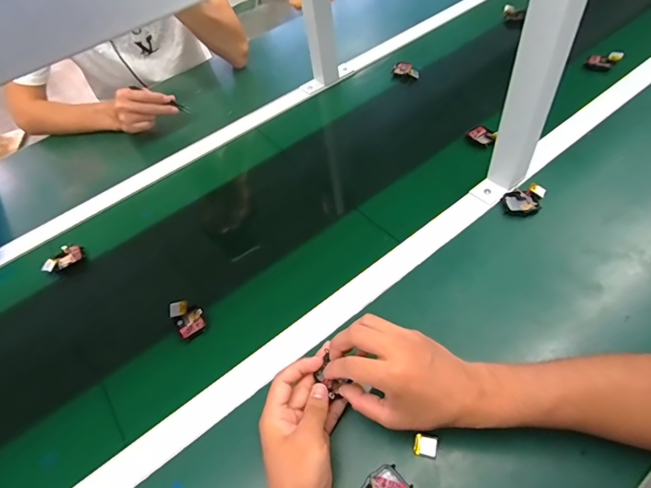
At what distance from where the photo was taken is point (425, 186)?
2.372 ft

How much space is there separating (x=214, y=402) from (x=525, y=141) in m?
0.513

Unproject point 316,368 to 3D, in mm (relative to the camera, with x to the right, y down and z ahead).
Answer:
(-9, 120, 384)

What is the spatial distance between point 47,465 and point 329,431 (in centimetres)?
30.3

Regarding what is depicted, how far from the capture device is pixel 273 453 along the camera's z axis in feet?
1.141

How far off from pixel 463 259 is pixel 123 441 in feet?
1.474

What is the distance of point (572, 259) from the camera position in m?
0.490

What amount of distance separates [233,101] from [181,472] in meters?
0.696

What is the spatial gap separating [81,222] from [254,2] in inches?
90.79

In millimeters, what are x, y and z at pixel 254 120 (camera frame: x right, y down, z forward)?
(-137, -238, 768)

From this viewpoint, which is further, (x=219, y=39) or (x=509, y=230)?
(x=219, y=39)

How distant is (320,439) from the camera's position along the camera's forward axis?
349mm

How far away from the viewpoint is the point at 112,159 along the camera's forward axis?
78.5 centimetres

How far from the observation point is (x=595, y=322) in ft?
1.444

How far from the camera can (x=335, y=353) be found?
377 mm

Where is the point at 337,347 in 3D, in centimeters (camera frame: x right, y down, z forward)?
(1.1, 9.7, 37.5)

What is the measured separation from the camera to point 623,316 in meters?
0.438

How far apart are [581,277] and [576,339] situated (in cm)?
8.5

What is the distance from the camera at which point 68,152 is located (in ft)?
2.645

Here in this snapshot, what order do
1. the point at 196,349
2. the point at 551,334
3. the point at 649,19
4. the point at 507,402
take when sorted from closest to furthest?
the point at 507,402 < the point at 551,334 < the point at 196,349 < the point at 649,19

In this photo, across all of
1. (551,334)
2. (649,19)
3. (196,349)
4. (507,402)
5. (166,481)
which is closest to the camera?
(507,402)

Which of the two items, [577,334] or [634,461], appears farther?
[577,334]

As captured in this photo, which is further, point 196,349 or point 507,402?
point 196,349
